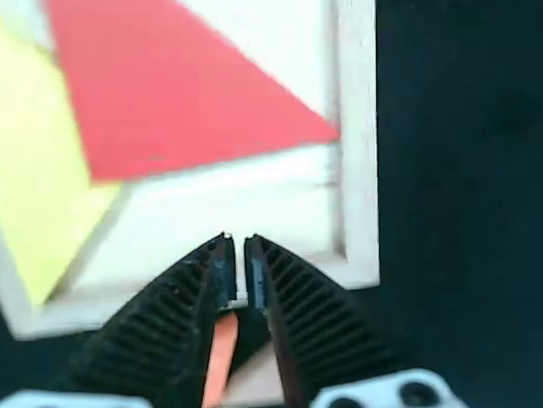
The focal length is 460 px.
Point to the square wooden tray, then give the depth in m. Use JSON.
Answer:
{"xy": [358, 102], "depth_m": 0.135}

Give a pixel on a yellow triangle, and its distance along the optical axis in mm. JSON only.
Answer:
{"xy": [14, 153], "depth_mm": 131}

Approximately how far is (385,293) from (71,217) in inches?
4.31

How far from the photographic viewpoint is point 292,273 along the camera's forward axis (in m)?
0.115

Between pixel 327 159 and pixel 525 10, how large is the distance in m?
0.069

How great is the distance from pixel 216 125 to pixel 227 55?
20mm

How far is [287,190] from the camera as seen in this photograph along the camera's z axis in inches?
5.76

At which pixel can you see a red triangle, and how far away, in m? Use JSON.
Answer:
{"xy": [168, 91], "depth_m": 0.128}

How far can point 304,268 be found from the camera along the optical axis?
4.53 inches

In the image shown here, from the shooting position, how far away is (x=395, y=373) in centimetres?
8.3

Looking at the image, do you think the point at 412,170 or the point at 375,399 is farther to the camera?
the point at 412,170

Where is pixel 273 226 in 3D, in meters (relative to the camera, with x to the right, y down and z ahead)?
(0.001, 0.007, 0.151)

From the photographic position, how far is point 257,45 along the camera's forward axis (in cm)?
12.6

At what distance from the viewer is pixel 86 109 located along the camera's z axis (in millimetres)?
128

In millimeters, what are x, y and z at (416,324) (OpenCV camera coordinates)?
(55, 45, 178)

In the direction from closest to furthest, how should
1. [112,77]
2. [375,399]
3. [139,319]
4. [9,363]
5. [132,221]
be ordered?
[375,399], [139,319], [112,77], [132,221], [9,363]

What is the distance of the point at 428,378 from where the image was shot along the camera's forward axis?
80 mm

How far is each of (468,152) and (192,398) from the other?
4.33 inches

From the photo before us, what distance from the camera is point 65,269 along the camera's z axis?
15.1 centimetres

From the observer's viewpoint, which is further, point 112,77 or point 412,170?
point 412,170
